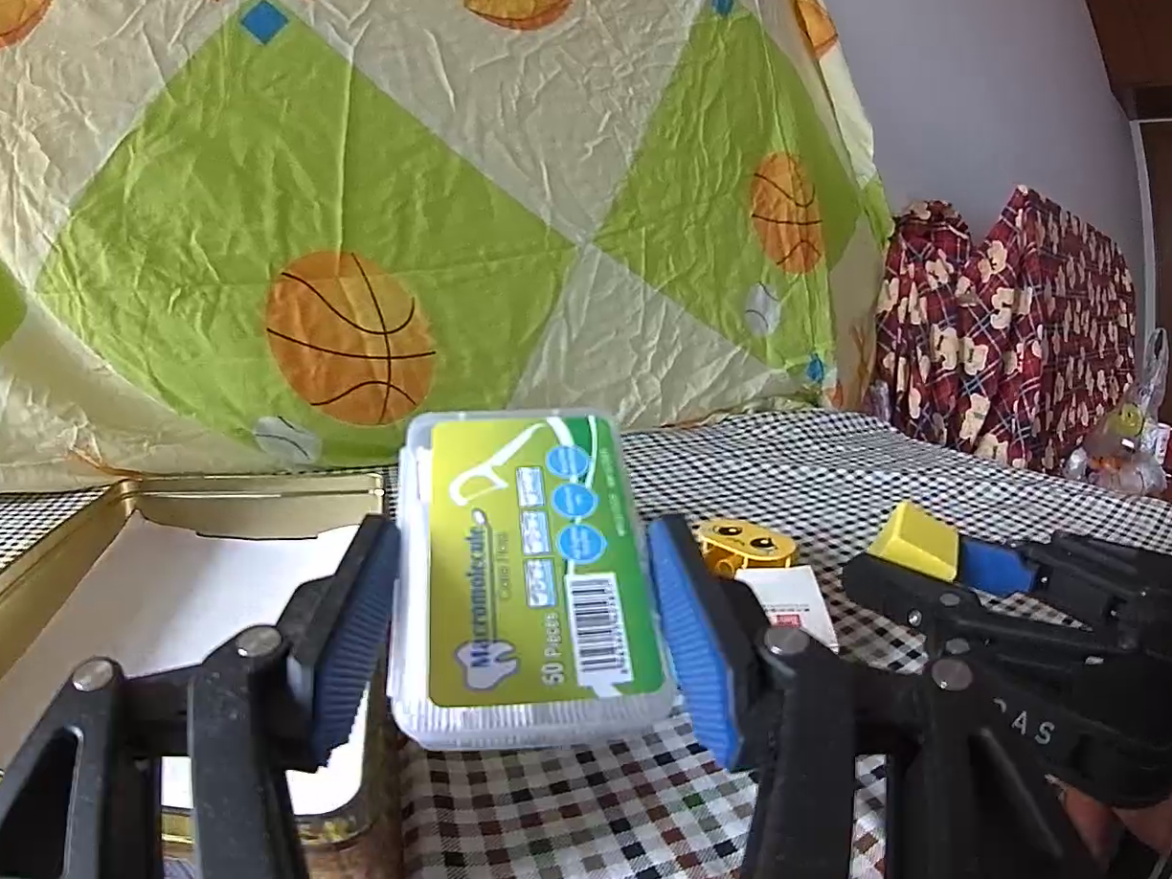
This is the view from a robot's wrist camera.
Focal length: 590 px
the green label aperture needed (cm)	4.2
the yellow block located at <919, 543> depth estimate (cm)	15.9
